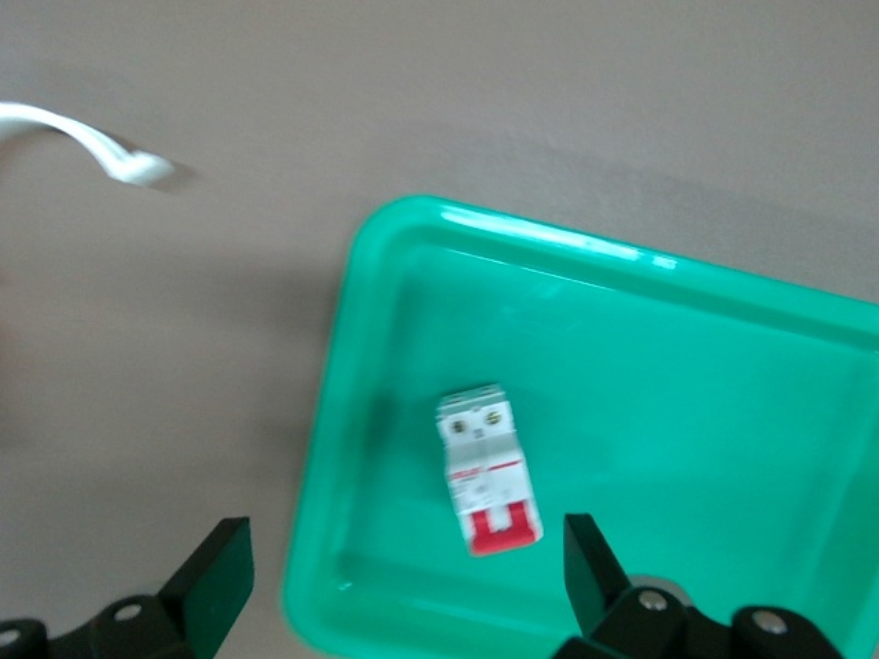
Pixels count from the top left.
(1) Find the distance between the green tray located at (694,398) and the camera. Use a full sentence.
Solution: Seen from the camera, the green tray located at (694,398) lies at a depth of 299 millimeters.
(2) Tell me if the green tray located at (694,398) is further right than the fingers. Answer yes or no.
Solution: Yes
